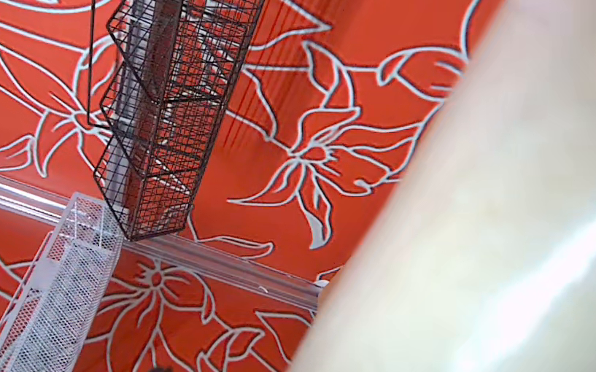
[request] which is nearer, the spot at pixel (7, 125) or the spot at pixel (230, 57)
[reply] spot at pixel (230, 57)
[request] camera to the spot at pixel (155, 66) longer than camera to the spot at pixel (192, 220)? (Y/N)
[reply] N
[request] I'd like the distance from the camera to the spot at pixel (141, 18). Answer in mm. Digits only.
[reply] 504
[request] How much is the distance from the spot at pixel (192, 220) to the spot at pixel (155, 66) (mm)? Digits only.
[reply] 349
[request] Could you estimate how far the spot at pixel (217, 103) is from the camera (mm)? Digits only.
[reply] 599
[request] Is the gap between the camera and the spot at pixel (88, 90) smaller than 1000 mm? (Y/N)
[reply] Y
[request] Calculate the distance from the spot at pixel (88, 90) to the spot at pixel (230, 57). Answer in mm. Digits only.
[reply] 231
